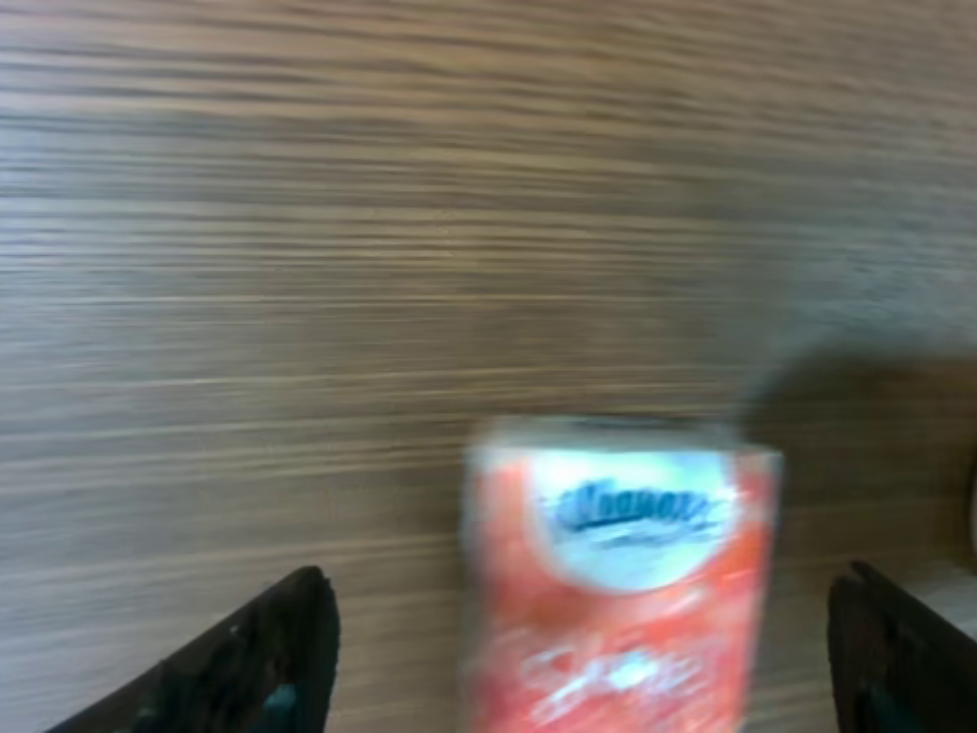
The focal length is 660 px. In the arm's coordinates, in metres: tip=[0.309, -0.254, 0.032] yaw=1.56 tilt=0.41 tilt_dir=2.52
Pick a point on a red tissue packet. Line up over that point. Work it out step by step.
Red tissue packet: at (617, 571)
Going straight down, the gripper lands at: (557, 555)
Offset right in the picture ≈ 0.010 m
Offset up in the picture ≈ -0.003 m
Picture right, in the arm's axes = (cos(yaw), sin(yaw)) = (cos(1.56), sin(1.56)) = (0.011, 1.000)
Picture up, in the arm's axes = (-sin(yaw), cos(yaw)) = (-1.000, 0.011)
Move = offset right × picture right + offset up × picture up = 0.010 × (0.011, 1.000) + (-0.003) × (-1.000, 0.011) = (0.003, 0.010) m
Goal = tip + move = (0.309, -0.254) + (0.003, 0.010) = (0.312, -0.244) m
Length of the move = √(0.003² + 0.010²) = 0.010 m
Lined up before the move (within 0.02 m)? 0.010 < 0.02, so yes
